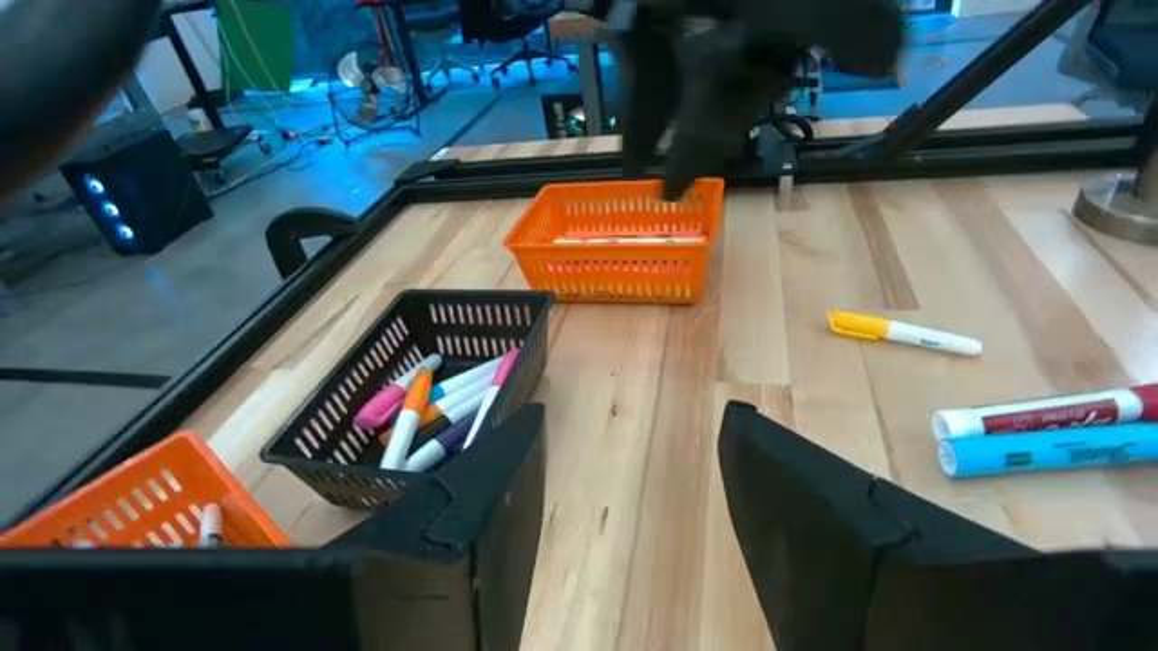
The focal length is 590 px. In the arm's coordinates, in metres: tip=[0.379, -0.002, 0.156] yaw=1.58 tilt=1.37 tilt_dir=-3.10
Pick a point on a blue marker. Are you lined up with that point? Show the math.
Blue marker: pixel (1111, 443)
Going straight down, the gripper lands: below the picture
Error right in the picture: about 0.208 m
Error up in the picture: about 0.116 m
Picture right, in the arm's axes = (cos(yaw), sin(yaw)) = (cos(1.58), sin(1.58)) = (-0.009, 1.000)
Picture up, in the arm's axes = (-sin(yaw), cos(yaw)) = (-1.000, -0.009)
Move = error right * picture right + error up * picture up = 0.208 * (-0.009, 1.000) + 0.116 * (-1.000, -0.009) = (-0.118, 0.207) m
Target = tip + move = (0.379, -0.002) + (-0.118, 0.207) = (0.261, 0.205) m
Distance to move = sqrt((-0.118)^2 + 0.207^2) = 0.238 m
Lined up (within 0.02 m)? 0.238 >= 0.02, so no
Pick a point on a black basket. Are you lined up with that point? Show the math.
Black basket: pixel (460, 324)
Going straight down, the gripper lands: below the picture
Error right in the picture: about -0.115 m
Error up in the picture: about 0.256 m
Picture right, in the arm's axes = (cos(yaw), sin(yaw)) = (cos(1.58), sin(1.58)) = (-0.009, 1.000)
Picture up, in the arm's axes = (-sin(yaw), cos(yaw)) = (-1.000, -0.009)
Move = error right * picture right + error up * picture up = -0.115 * (-0.009, 1.000) + 0.256 * (-1.000, -0.009) = (-0.255, -0.117) m
Target = tip + move = (0.379, -0.002) + (-0.255, -0.117) = (0.124, -0.119) m
Distance to move = sqrt((-0.255)^2 + (-0.117)^2) = 0.281 m
Lined up (within 0.02 m)? 0.281 >= 0.02, so no
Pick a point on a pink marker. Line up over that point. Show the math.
Pink marker: pixel (380, 409)
Going straight down, the gripper lands: below the picture
Error right in the picture: about -0.153 m
Error up in the picture: about 0.185 m
Picture right, in the arm's axes = (cos(yaw), sin(yaw)) = (cos(1.58), sin(1.58)) = (-0.009, 1.000)
Picture up, in the arm's axes = (-sin(yaw), cos(yaw)) = (-1.000, -0.009)
Move = error right * picture right + error up * picture up = -0.153 * (-0.009, 1.000) + 0.185 * (-1.000, -0.009) = (-0.184, -0.155) m
Target = tip + move = (0.379, -0.002) + (-0.184, -0.155) = (0.195, -0.157) m
Distance to move = sqrt((-0.184)^2 + (-0.155)^2) = 0.241 m
Lined up to begin with (within 0.02 m)? 0.241 >= 0.02, so no
